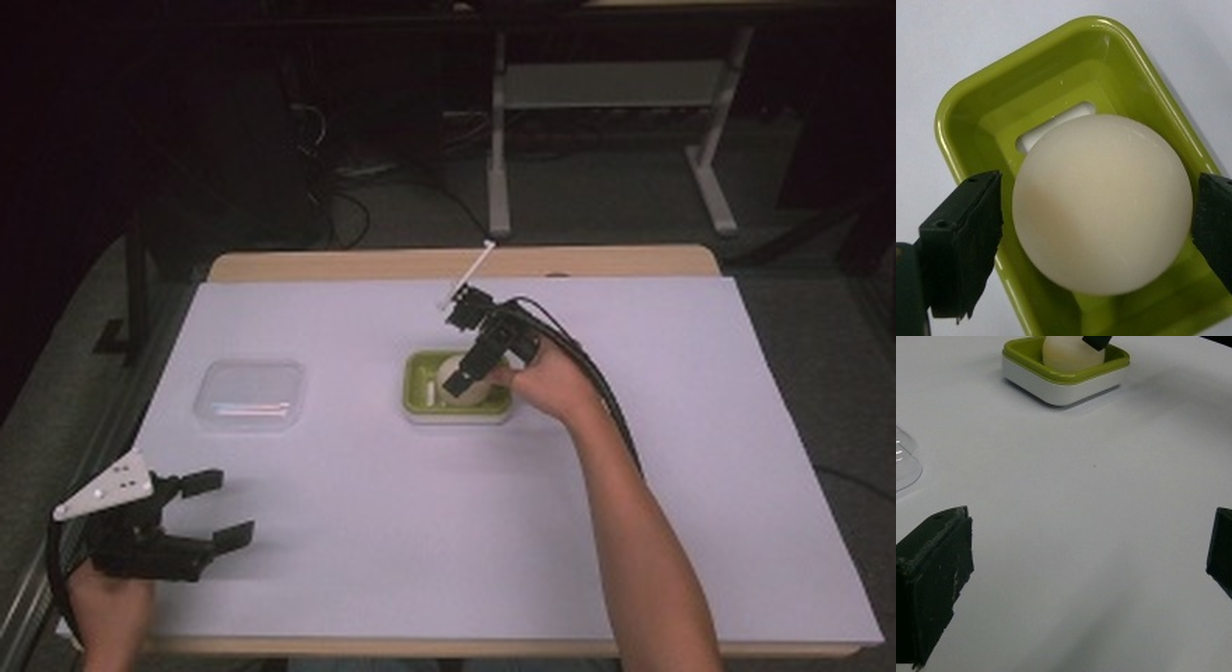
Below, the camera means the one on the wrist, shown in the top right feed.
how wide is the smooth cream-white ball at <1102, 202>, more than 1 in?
Yes
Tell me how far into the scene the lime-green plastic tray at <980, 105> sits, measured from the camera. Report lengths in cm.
13.6 cm
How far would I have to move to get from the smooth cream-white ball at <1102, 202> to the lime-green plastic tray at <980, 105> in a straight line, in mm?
72 mm
